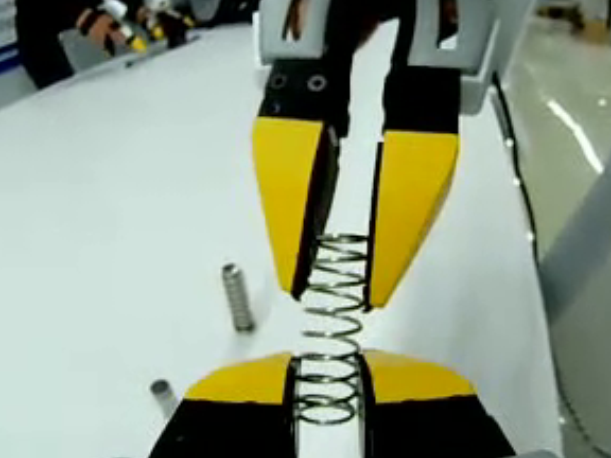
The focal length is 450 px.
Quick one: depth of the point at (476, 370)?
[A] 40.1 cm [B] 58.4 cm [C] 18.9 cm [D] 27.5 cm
[D] 27.5 cm
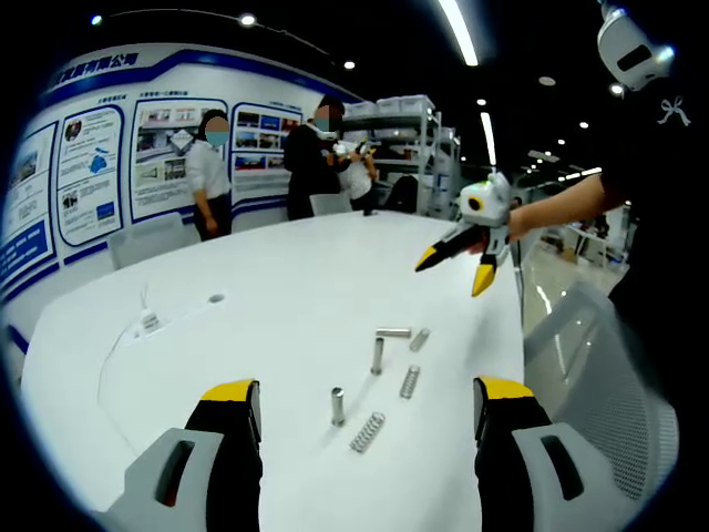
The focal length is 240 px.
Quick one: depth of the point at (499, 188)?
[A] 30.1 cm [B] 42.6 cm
[A] 30.1 cm
